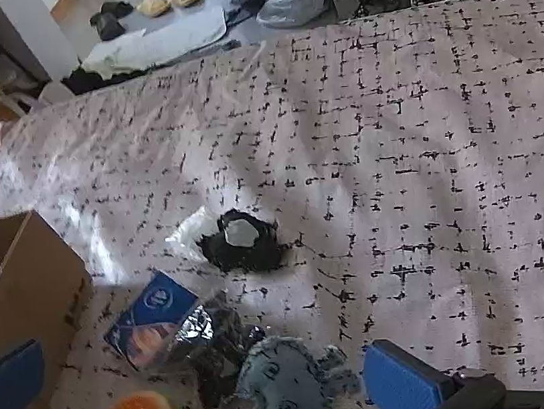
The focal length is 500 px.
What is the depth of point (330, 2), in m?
1.492
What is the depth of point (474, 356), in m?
0.266
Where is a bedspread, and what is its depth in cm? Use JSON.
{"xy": [456, 147], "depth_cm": 38.3}
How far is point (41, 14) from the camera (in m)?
1.882
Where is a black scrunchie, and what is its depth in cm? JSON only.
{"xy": [245, 243], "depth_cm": 39.0}
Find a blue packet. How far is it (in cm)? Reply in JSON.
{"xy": [152, 318], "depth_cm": 36.9}
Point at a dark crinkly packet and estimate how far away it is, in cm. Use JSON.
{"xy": [220, 348], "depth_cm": 31.3}
